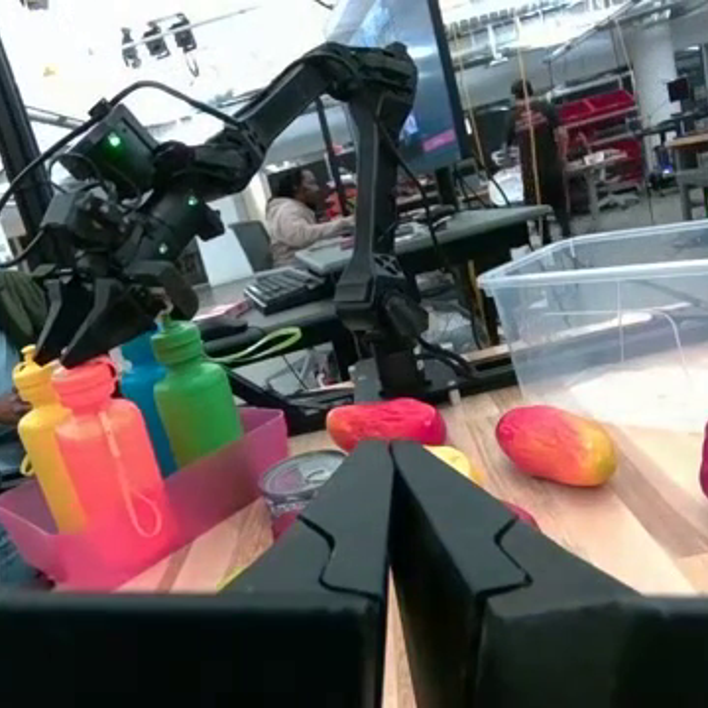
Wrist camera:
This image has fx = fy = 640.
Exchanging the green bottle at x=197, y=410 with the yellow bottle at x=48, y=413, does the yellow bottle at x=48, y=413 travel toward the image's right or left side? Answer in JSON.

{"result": "right"}

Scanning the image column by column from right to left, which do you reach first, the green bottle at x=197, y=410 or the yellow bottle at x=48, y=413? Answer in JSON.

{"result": "the green bottle"}

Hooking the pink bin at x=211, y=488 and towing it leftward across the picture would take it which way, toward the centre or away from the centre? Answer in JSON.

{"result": "away from the centre"}

